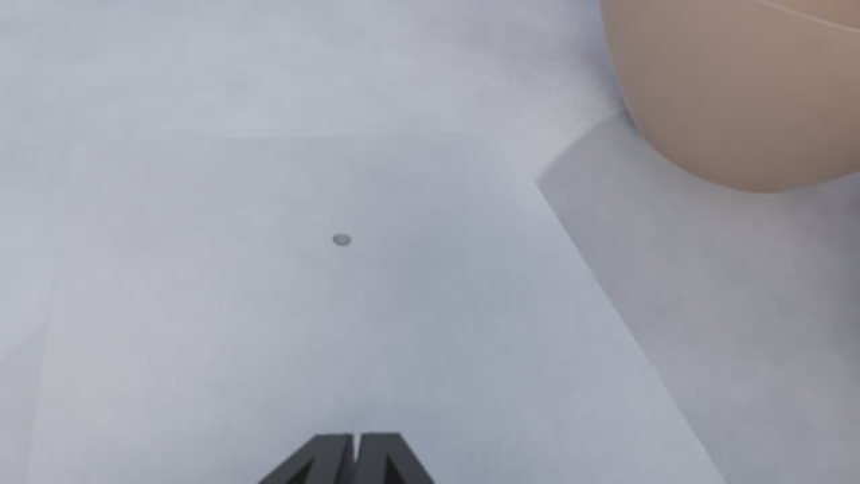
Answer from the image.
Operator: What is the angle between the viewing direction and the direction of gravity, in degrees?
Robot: About 49°.
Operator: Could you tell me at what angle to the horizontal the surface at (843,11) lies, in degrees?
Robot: About 69°.
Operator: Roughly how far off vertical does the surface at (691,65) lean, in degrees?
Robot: About 19°.
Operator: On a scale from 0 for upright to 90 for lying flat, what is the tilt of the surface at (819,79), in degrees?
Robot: About 12°.
